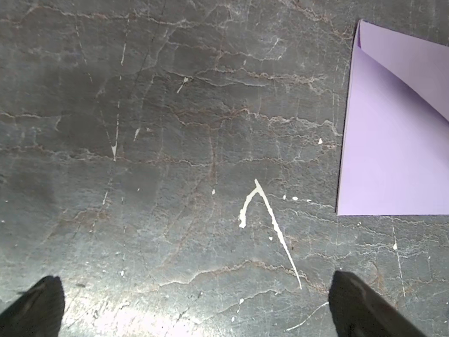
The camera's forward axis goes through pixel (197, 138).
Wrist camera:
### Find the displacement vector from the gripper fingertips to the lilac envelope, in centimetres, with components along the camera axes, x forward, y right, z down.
(9.9, 14.0, -2.4)

